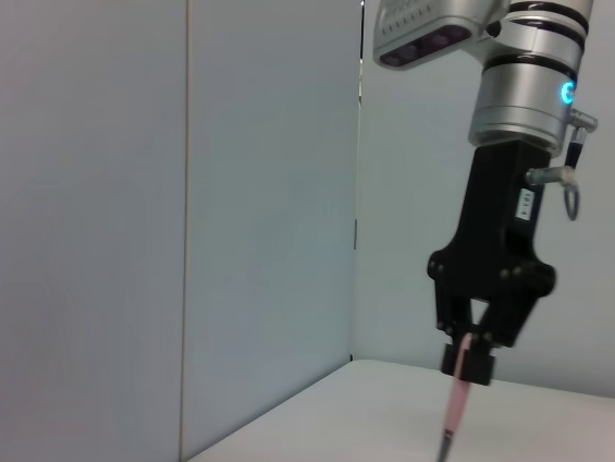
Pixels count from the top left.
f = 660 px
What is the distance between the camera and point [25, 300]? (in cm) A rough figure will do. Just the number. 45
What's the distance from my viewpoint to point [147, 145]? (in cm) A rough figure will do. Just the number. 55
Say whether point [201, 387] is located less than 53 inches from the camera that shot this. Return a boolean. True
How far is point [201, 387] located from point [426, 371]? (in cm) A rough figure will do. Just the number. 39
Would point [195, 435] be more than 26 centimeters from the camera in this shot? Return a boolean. True
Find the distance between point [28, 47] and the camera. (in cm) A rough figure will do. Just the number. 44
